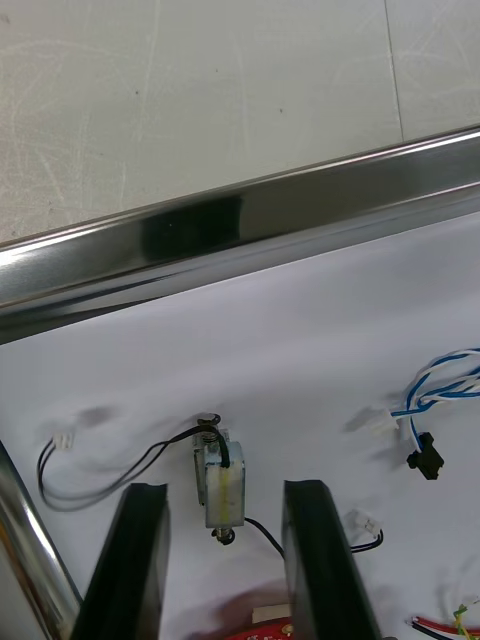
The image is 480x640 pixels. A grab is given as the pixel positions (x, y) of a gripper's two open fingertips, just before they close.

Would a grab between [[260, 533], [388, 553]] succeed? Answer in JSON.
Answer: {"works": false, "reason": "misses"}

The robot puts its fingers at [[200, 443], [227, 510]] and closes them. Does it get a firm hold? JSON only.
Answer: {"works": false, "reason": "too_narrow"}

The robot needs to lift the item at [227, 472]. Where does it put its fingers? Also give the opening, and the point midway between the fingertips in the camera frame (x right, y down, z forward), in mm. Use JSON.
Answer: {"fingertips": [[161, 478], [273, 472]], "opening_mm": 35, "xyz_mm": [-4, 52, 123]}

